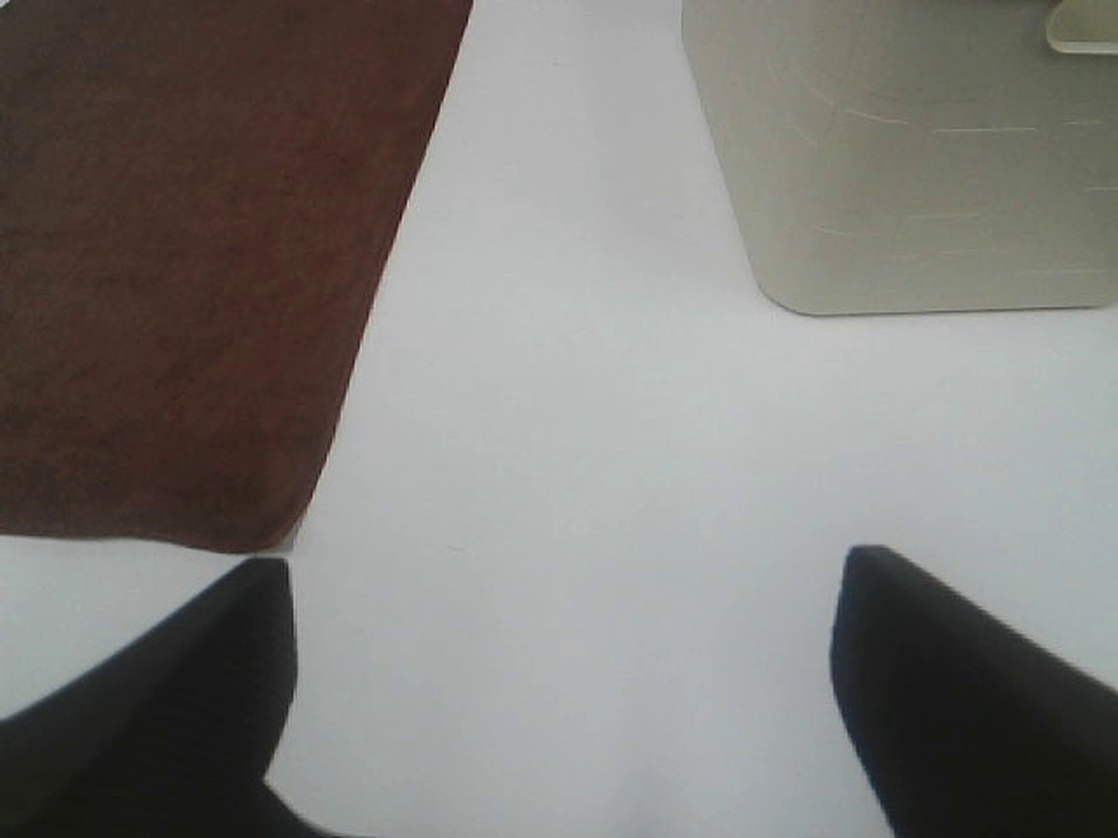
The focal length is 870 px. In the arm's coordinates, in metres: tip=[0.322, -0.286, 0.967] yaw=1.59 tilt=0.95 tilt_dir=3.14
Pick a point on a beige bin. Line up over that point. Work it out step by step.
Beige bin: at (917, 156)
Spot straight below the gripper: (526, 835)
Gap right in the image ≈ 0.163 m
Gap up in the image ≈ 0.249 m
Image right, in the arm's axes = (cos(yaw), sin(yaw)) = (cos(1.59), sin(1.59)) = (-0.019, 1.000)
Image up, in the arm's axes = (-sin(yaw), cos(yaw)) = (-1.000, -0.019)
Move = gap right × image right + gap up × image up = 0.163 × (-0.019, 1.000) + 0.249 × (-1.000, -0.019) = (-0.252, 0.158) m
New position = tip + move = (0.322, -0.286) + (-0.252, 0.158) = (0.070, -0.128) m
Length of the move = √((-0.252)² + 0.158²) = 0.297 m
Lined up to begin with (within 0.02 m)? 0.297 ≥ 0.02, so no
